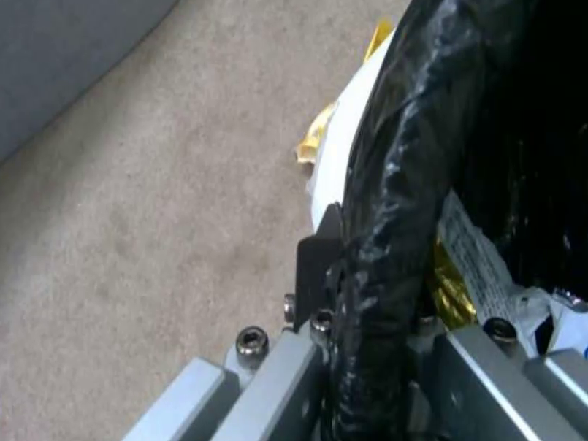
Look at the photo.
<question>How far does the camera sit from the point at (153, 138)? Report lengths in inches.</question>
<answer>21.4 in</answer>
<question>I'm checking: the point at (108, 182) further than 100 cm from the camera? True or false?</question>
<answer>False</answer>
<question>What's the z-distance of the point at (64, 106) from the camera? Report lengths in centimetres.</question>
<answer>57.9 cm</answer>
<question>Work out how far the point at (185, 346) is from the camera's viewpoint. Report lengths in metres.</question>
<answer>0.430 m</answer>
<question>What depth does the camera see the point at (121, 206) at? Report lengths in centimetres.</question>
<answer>51.0 cm</answer>
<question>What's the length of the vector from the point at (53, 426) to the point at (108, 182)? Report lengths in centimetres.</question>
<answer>25.0 cm</answer>
